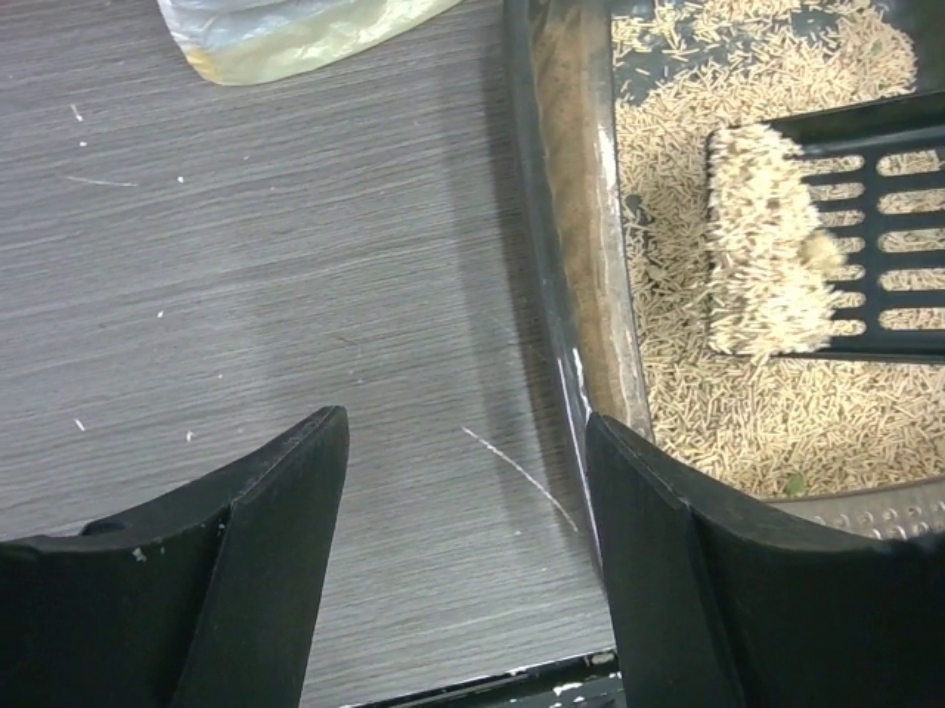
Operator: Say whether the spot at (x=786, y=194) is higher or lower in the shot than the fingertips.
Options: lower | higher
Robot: higher
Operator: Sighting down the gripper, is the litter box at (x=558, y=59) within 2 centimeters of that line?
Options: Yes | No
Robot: No
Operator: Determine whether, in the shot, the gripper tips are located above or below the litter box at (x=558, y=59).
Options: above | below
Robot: below
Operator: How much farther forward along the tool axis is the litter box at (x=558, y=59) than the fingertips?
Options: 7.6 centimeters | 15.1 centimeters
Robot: 15.1 centimeters
